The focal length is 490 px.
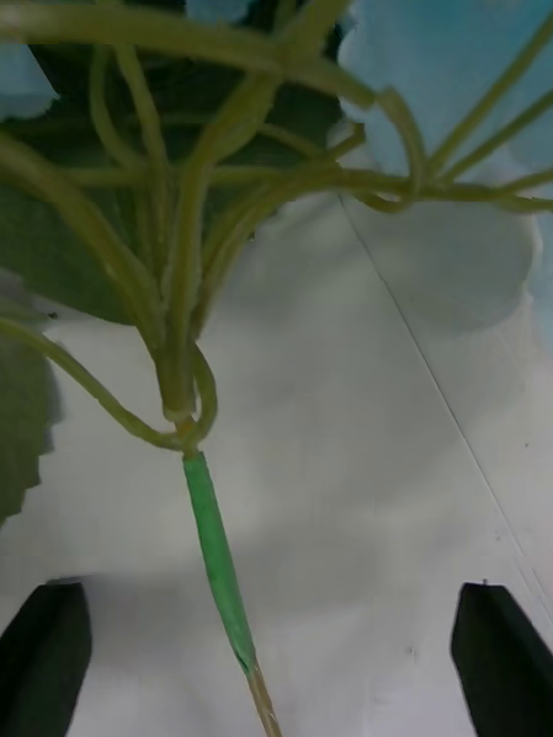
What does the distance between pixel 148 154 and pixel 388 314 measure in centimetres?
5.4

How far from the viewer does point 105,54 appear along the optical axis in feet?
0.245

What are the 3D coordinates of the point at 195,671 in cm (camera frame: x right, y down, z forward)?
(-1.9, 7.2, 11.5)

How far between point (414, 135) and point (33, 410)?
0.085 m

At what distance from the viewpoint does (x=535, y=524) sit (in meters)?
0.123

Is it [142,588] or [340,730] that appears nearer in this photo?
[142,588]

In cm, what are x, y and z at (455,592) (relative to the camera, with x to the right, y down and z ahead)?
(4.6, 5.7, 12.4)

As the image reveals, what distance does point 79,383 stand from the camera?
9.0 centimetres

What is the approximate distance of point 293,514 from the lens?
0.108 metres

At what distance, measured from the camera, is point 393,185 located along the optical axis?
8.9 cm

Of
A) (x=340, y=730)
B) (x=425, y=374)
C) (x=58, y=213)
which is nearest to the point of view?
(x=58, y=213)

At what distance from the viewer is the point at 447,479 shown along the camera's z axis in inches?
4.45

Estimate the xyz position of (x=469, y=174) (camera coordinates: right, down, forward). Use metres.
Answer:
(0.037, -0.037, 0.091)

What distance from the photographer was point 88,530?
99mm

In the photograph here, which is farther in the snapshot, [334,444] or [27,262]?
[334,444]

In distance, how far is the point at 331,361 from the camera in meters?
0.099

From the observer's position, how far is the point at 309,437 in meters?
0.103

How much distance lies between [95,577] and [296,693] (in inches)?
2.43

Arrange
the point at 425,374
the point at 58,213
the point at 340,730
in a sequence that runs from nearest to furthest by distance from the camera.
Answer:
the point at 58,213
the point at 425,374
the point at 340,730

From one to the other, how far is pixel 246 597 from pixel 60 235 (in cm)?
8.7

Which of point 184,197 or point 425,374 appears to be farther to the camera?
point 425,374

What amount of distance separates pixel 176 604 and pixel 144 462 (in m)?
0.036
